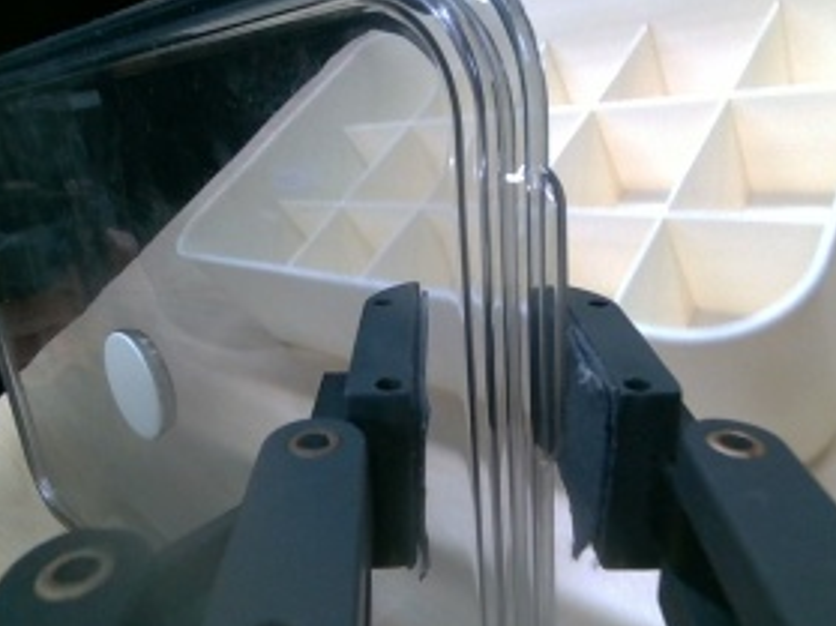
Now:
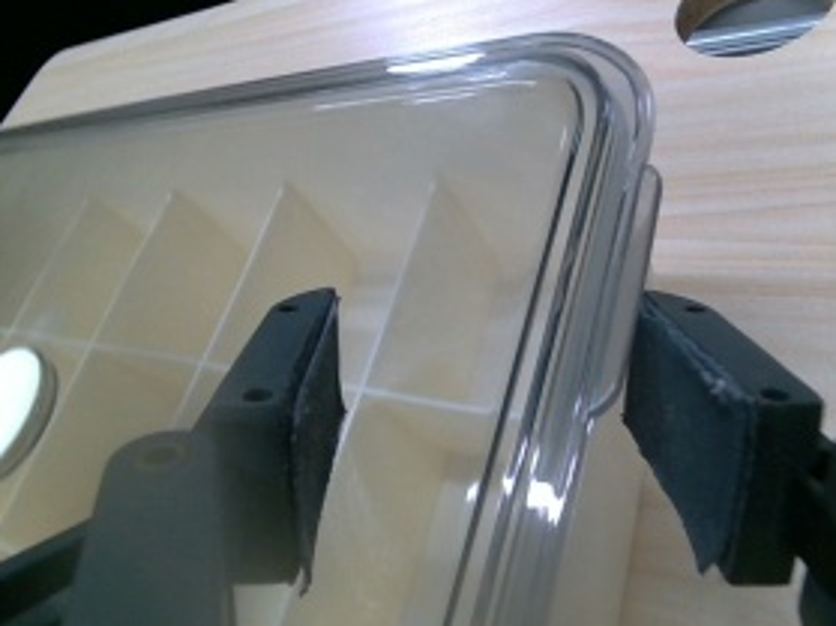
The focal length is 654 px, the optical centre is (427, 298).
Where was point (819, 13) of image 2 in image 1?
out of view
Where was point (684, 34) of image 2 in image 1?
out of view
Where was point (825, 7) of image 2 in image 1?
out of view
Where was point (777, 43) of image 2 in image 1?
out of view
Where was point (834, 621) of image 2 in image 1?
on the gripper
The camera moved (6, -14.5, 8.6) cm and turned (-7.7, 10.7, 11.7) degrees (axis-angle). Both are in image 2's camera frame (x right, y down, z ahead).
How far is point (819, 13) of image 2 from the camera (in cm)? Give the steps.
Same point in image 1: out of view, so can't triangulate
Estimated depth ~ 21.4 cm
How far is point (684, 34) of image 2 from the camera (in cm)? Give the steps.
Same point in image 1: out of view, so can't triangulate
Estimated depth ~ 23.4 cm
